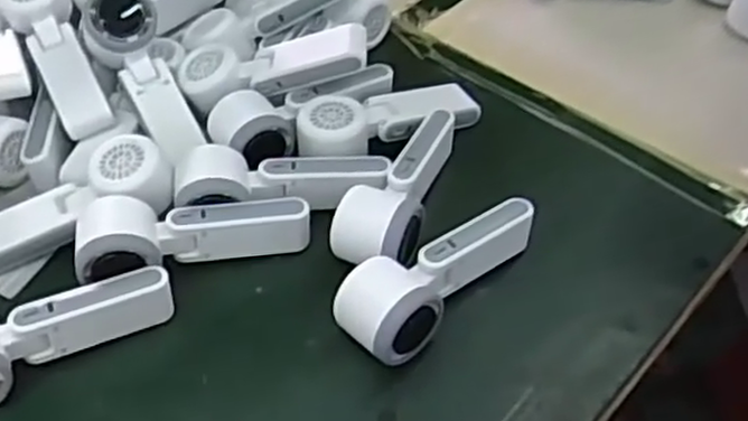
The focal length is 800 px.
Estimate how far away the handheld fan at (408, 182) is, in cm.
61.4
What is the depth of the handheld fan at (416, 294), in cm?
56.7
